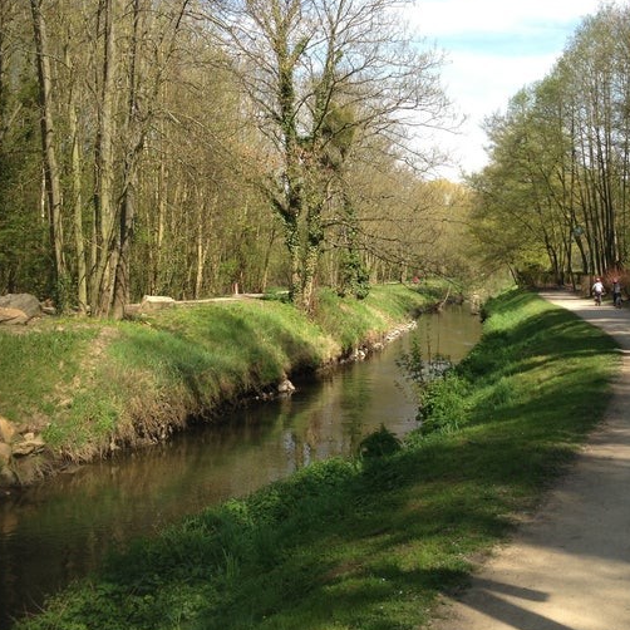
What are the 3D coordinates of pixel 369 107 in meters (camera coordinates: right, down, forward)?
(1.87, -7.09, 26.16)

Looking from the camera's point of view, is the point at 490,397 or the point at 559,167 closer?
the point at 490,397

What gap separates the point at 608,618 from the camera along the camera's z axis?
4316 mm

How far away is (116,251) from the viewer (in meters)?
19.3

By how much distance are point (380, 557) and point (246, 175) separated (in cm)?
1758

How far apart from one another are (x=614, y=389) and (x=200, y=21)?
43.0ft

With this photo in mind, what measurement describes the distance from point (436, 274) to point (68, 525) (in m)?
8.08

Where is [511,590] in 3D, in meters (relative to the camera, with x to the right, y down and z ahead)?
(1.26, 1.76, 4.78)

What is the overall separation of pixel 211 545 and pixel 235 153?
547 inches

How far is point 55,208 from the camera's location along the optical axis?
1757cm

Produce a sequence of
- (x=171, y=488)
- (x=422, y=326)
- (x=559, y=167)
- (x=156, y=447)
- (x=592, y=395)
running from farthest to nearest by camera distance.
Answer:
(x=559, y=167), (x=422, y=326), (x=156, y=447), (x=171, y=488), (x=592, y=395)

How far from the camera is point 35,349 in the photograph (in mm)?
15599

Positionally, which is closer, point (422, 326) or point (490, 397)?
point (490, 397)

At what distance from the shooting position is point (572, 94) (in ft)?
132

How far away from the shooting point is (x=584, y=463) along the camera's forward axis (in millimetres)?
7435

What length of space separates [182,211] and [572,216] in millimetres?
28048

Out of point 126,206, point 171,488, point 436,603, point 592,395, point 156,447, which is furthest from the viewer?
point 126,206

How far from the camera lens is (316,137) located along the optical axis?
82.8ft

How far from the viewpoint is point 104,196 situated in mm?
18159

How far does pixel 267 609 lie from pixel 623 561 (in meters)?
2.58

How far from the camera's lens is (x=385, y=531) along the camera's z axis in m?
6.51

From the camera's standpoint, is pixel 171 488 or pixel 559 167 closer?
pixel 171 488

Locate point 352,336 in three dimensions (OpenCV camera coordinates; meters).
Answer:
(1.42, 0.85, 29.10)
